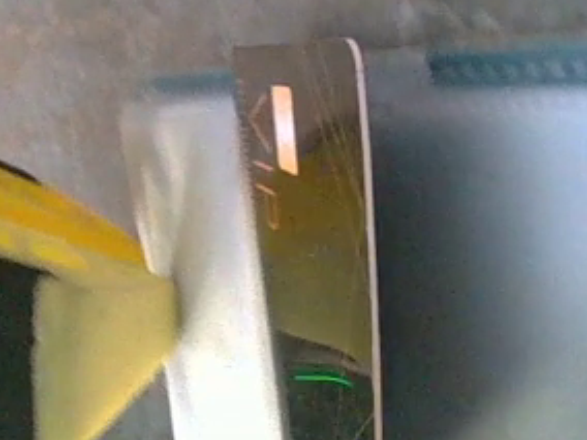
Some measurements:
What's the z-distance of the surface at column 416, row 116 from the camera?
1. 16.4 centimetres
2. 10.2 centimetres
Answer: 2
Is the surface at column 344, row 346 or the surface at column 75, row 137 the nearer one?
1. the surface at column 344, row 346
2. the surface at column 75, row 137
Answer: 1
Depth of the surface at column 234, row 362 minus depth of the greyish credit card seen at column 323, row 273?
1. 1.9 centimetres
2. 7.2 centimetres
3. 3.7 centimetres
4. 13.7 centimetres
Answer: 3
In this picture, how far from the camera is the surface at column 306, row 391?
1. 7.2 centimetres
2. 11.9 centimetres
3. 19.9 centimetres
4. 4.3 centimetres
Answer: 2
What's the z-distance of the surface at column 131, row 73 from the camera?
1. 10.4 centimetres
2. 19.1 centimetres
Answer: 2
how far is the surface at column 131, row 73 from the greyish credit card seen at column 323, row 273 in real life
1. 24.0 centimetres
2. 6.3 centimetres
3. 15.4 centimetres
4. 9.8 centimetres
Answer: 4
